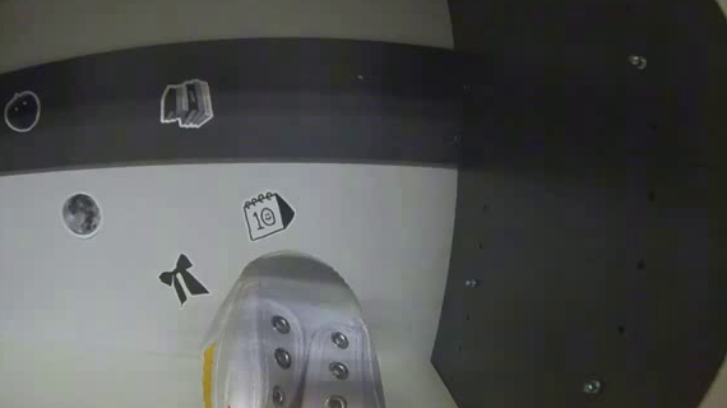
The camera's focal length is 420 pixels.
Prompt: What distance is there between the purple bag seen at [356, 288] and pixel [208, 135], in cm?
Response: I don't see the purple bag anywhere in the frame.

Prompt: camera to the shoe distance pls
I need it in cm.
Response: That's 15.0 centimetres.

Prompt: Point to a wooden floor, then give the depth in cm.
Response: The camera can't see the wooden floor from here.

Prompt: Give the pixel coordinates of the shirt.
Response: I can't tell, because I don't see any shirt.

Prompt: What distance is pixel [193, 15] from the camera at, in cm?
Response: Depth: 29.3 centimetres.

